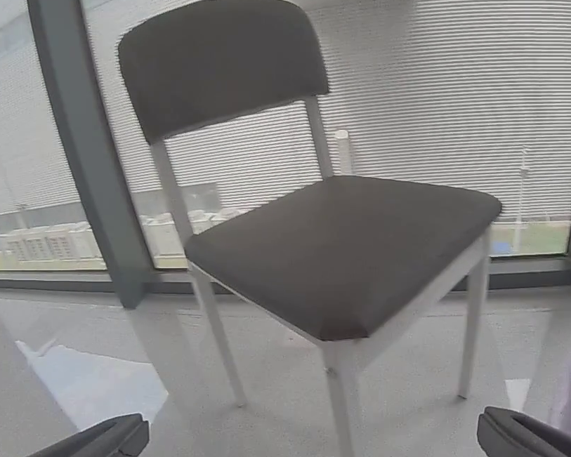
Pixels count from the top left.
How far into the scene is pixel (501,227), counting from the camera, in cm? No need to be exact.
93 centimeters

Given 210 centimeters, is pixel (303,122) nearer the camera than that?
Yep

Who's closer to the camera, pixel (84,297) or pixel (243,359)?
Pixel (243,359)

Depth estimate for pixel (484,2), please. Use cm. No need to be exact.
71 centimeters

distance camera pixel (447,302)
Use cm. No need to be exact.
94 centimeters

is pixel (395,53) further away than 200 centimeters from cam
Nope

